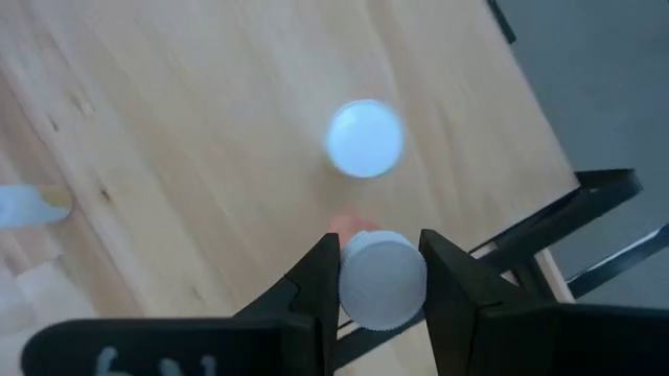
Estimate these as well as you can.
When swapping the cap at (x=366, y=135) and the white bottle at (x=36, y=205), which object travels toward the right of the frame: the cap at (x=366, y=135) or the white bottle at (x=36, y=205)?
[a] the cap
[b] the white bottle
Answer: b
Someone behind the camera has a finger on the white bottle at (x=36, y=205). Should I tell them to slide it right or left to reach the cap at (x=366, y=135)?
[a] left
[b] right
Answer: b
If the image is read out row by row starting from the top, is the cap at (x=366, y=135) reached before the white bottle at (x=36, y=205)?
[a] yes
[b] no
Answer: a
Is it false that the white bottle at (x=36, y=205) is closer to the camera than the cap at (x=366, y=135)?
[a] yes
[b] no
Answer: a
